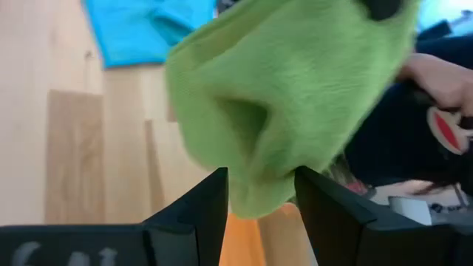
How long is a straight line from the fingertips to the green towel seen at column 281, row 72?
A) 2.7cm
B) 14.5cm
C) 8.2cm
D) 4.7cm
D
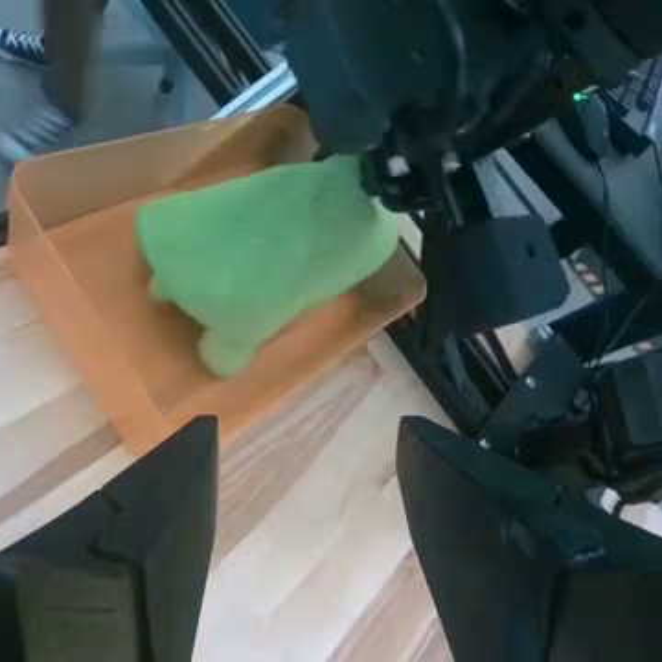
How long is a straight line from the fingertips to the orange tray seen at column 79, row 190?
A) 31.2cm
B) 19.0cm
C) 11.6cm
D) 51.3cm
A
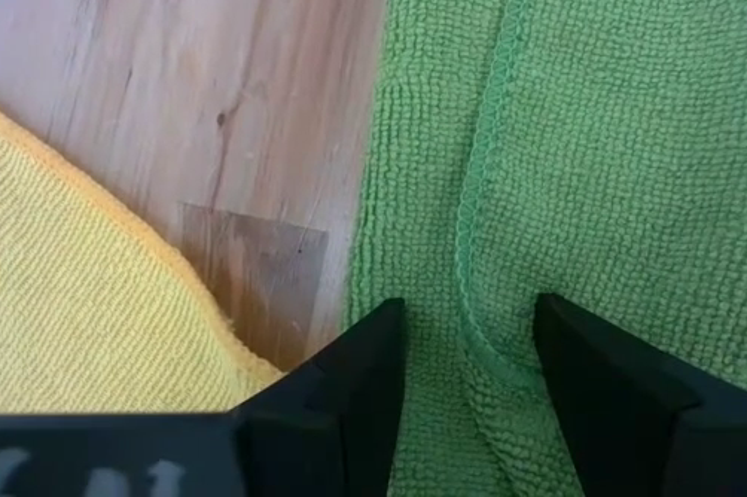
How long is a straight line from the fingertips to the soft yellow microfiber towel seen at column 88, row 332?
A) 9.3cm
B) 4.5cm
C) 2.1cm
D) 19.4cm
A
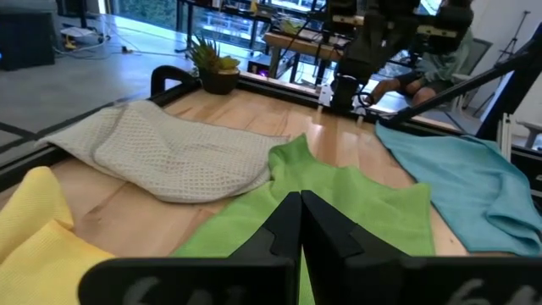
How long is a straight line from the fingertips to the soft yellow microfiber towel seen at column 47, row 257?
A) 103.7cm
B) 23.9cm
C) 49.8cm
B
